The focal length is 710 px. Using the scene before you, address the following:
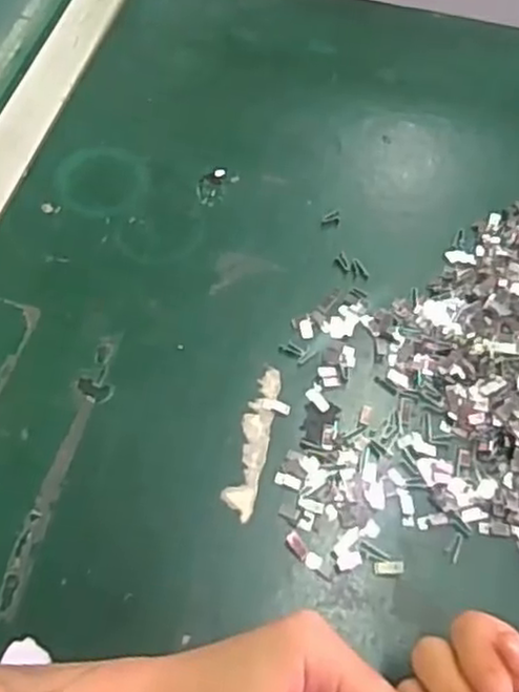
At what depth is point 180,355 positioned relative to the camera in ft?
1.355

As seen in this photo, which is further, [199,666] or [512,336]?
[512,336]

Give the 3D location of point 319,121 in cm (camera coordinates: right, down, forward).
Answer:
(4.3, -16.3, 49.3)

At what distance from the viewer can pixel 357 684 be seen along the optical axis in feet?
0.954

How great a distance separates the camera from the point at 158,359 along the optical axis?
1.351 feet

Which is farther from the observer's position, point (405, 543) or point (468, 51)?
point (468, 51)

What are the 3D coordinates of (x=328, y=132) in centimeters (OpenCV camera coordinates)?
(4.8, -15.3, 48.8)

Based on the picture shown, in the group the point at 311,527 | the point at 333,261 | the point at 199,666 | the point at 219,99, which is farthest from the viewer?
the point at 219,99

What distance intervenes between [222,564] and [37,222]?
0.234 metres

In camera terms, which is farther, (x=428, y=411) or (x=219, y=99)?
(x=219, y=99)

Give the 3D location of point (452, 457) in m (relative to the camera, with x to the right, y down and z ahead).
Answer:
(0.100, 0.054, 0.390)

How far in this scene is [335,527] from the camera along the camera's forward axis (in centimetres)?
37.4

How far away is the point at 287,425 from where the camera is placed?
397 mm

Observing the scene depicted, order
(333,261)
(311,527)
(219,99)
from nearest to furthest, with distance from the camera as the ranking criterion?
(311,527) → (333,261) → (219,99)

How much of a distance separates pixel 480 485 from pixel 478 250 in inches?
5.63

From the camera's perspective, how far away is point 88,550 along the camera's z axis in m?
0.367

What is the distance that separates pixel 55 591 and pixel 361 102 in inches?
14.59

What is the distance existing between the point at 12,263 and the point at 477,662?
1.043 feet

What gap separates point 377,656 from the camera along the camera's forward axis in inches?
13.96

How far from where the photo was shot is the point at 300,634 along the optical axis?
29.4 cm

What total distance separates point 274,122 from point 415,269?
15.0 centimetres

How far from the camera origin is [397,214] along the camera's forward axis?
45.5cm

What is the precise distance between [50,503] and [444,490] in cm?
20.0
